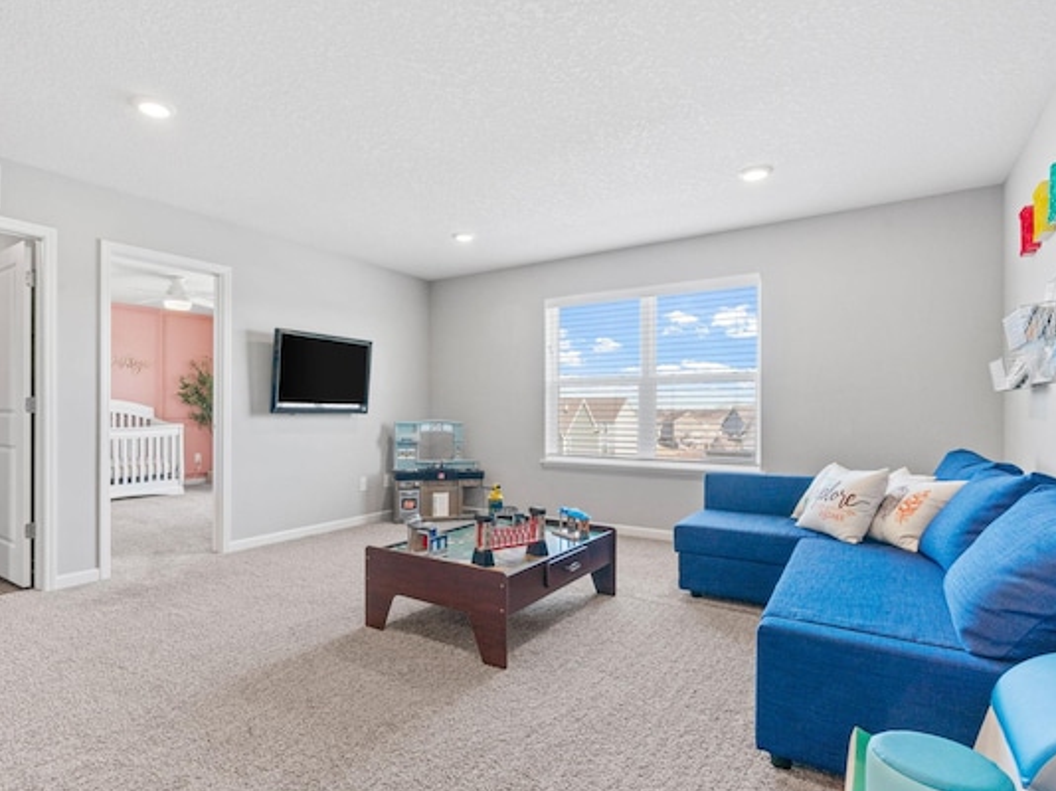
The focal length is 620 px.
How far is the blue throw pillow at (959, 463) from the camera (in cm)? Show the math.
Endpoints: (936, 464), (991, 462)
Actual span ~ 27.5 cm
Span in the image = sqrt((991 - 936)**2 + (464 - 462)**2) = 55 px
Depth = focal length * actual span / span in the image = 620 * 27.5 / 55 = 310.0 cm
